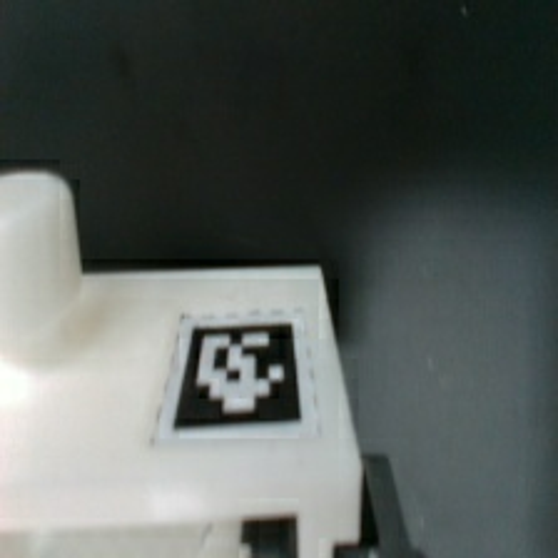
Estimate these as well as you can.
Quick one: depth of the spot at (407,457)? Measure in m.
0.106
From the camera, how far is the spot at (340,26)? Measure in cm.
8.4
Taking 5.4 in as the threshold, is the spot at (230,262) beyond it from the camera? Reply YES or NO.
NO
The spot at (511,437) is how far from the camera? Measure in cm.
10.2
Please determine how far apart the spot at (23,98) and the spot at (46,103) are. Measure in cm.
0.6
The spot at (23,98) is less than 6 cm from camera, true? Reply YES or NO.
NO
